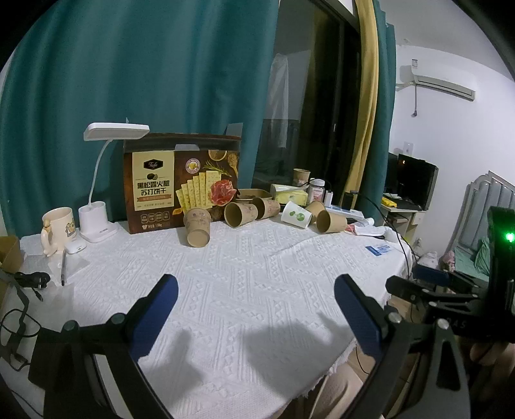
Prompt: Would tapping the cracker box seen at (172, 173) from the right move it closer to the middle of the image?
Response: No

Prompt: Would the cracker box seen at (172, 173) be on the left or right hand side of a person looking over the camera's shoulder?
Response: Left

